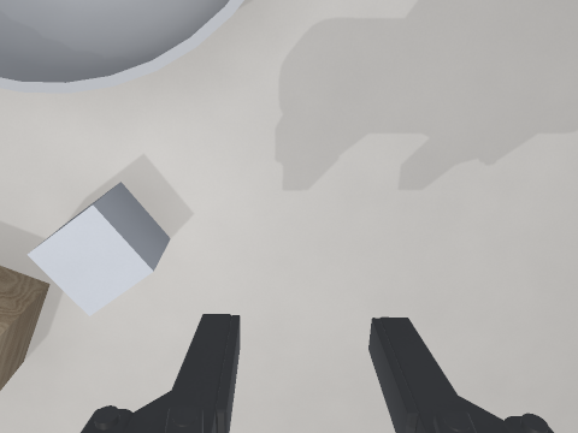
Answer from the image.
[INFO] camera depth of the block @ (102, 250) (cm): 15.6
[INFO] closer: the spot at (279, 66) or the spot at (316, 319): spot at (279, 66)
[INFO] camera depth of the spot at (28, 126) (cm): 17.1
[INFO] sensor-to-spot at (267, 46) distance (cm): 16.8
